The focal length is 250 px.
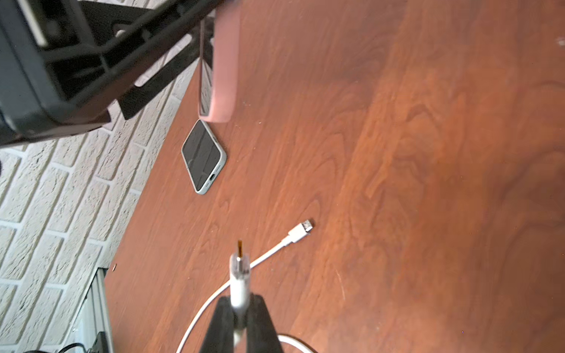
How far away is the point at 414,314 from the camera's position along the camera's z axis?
0.547ft

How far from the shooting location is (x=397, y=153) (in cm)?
20.6

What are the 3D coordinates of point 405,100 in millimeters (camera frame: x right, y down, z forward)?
(96, -57, 217)

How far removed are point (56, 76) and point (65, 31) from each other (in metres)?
0.013

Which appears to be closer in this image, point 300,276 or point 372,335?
point 372,335

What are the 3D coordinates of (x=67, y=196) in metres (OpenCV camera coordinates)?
(-0.508, 0.045, 0.520)

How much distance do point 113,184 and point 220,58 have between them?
63.8 centimetres

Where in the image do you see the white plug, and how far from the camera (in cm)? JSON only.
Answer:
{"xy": [240, 277], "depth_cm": 8.3}

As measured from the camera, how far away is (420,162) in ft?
0.637

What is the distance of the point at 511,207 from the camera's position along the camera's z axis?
0.158 m

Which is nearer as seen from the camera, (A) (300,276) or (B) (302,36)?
(A) (300,276)

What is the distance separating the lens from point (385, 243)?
0.623 feet

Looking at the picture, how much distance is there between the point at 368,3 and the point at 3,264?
0.809 meters

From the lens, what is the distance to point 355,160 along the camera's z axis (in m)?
0.227

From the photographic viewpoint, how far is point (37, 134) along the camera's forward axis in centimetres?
6.1

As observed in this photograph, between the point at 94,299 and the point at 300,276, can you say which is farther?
the point at 94,299

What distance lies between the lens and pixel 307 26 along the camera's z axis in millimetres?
348

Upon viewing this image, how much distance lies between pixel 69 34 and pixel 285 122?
0.254m
